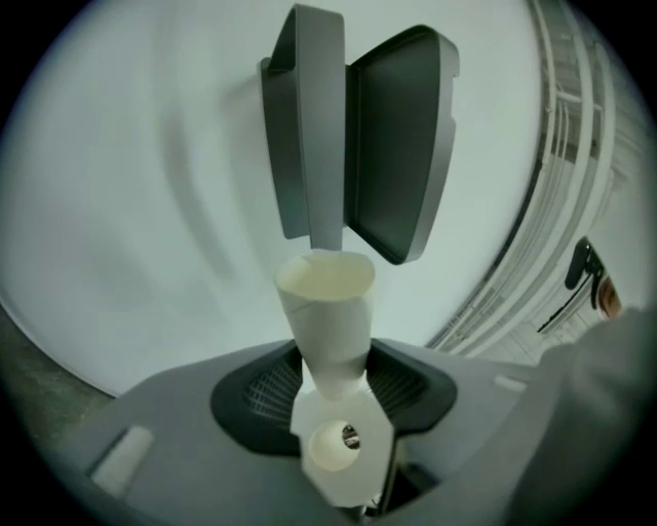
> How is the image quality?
It is a slightly soft wide-angle view with strong fisheye distortion and dark corners.
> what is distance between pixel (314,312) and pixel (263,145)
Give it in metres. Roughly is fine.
about 0.13 meters
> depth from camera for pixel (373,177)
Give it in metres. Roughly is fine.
about 0.13 meters
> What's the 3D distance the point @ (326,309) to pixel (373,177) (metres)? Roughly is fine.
about 0.13 meters
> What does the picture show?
A gripper with black fingers holds a pale, cup-like tube in front of an open dark grey case on a white surface, with a chair or stand-like frame and part of a person's surroundings blurred at the right.
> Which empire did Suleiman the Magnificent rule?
He ruled the Ottoman Empire.
